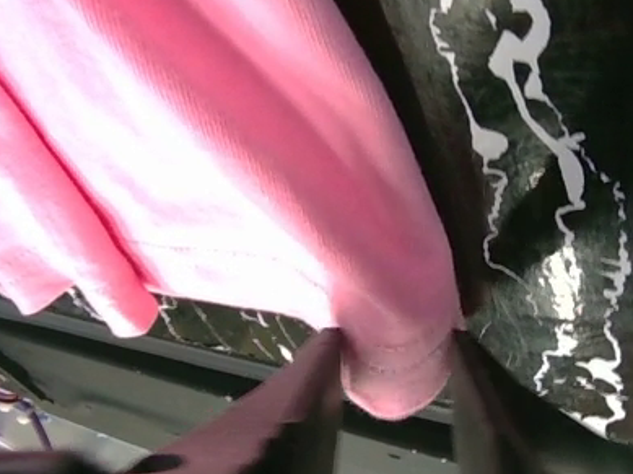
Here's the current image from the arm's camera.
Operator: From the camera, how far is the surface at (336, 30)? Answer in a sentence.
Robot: The surface at (336, 30) lies at roughly 0.11 m from the camera.
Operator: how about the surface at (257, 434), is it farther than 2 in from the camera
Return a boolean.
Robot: True
